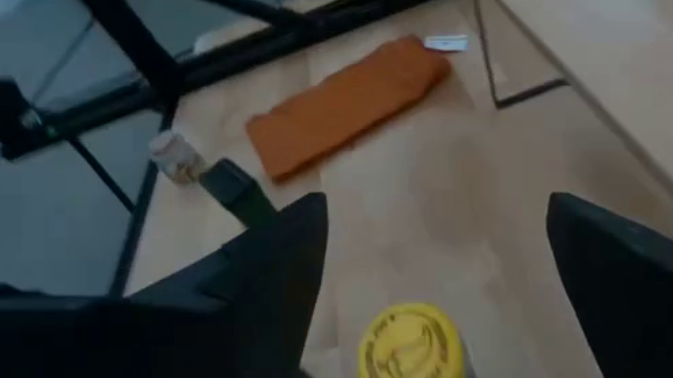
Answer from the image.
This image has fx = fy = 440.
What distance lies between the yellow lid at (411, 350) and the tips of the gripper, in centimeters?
Close to 11.2cm.
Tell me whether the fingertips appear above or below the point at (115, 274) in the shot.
The fingertips appear above the point at (115, 274) in the shot.
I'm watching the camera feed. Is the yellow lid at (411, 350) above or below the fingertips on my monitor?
In the photo, the yellow lid at (411, 350) is below the fingertips.
